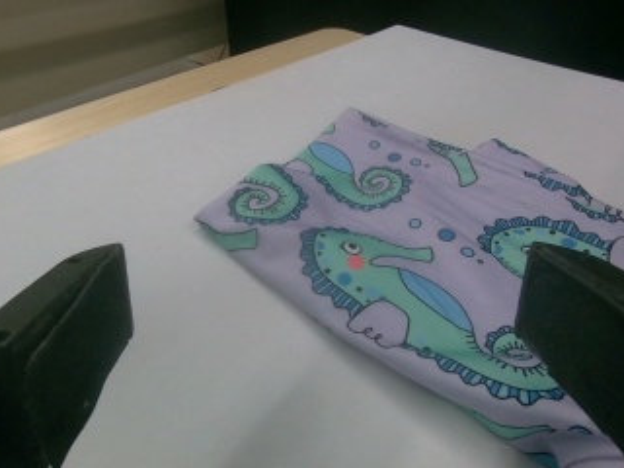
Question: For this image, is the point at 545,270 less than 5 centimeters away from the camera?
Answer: no

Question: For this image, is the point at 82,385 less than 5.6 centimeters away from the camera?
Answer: no

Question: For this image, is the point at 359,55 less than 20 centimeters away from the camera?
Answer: no

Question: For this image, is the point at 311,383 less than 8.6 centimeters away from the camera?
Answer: no

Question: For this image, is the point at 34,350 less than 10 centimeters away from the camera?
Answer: yes

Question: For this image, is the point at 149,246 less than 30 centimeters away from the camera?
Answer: yes

